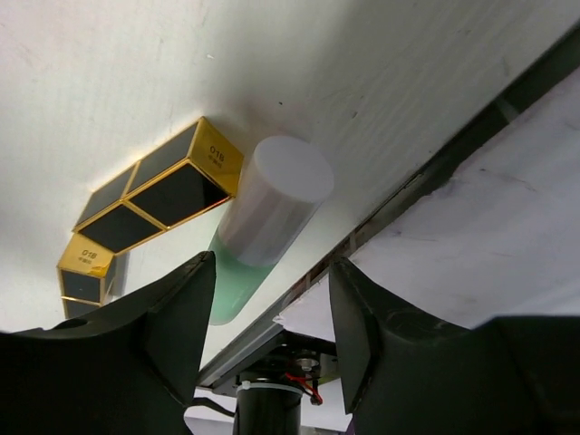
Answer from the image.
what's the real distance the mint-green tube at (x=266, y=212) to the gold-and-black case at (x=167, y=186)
~36 millimeters
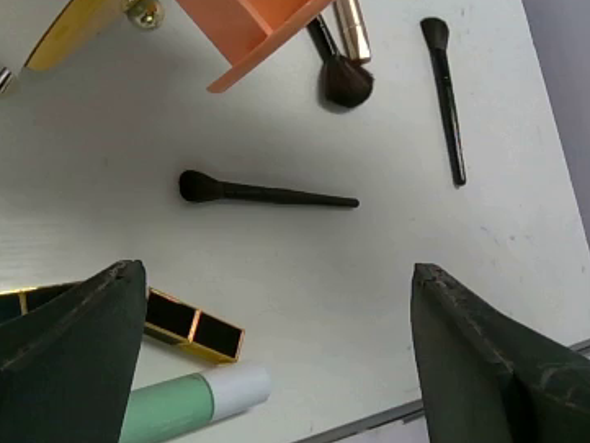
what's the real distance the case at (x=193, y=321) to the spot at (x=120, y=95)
~158 millimeters
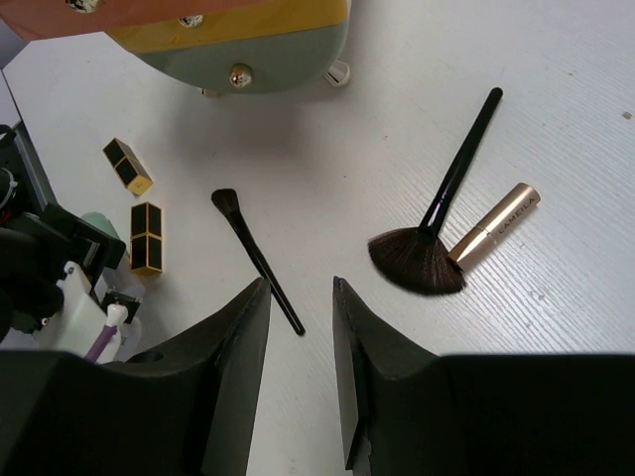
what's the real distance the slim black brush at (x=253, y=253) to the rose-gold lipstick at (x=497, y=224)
~212 millimeters
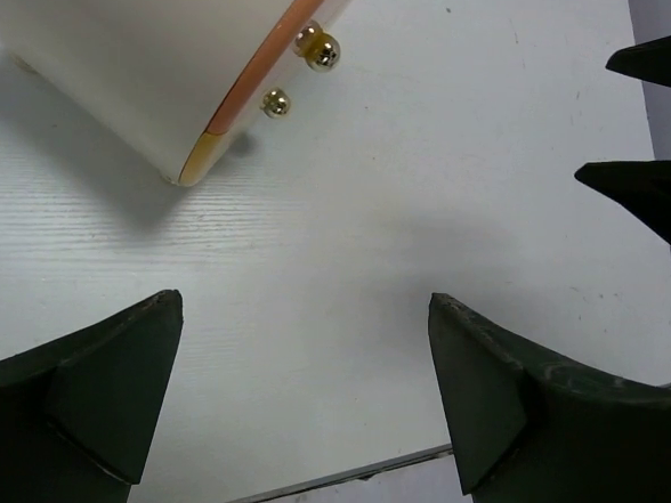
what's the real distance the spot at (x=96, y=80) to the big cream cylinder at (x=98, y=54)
~19 millimeters
